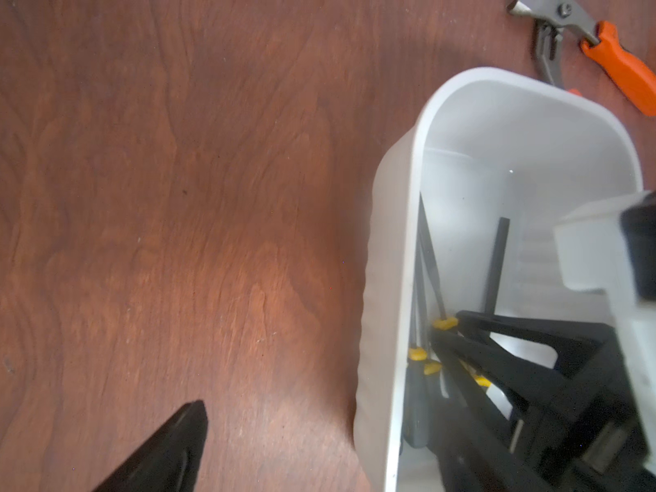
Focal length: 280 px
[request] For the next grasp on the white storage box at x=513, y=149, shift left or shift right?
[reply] Right.
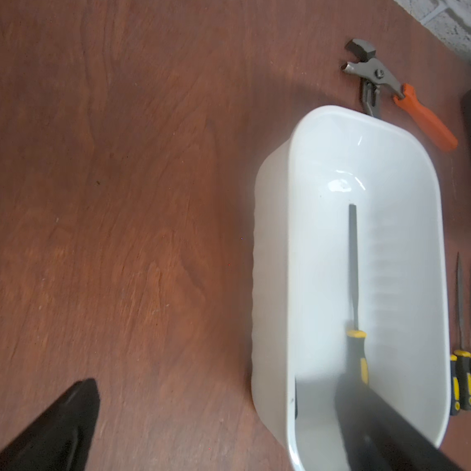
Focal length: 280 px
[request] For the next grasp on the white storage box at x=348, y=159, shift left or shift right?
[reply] Right.
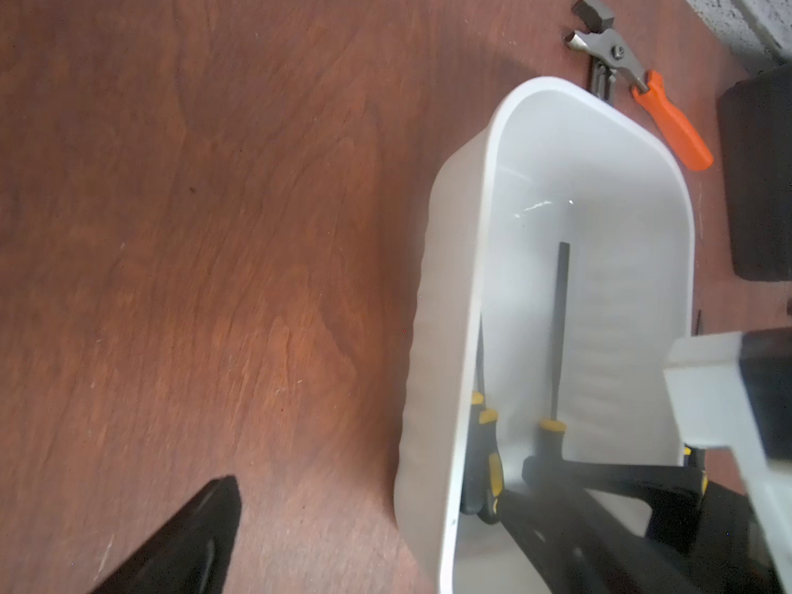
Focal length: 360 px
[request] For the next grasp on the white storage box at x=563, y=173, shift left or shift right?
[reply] Right.
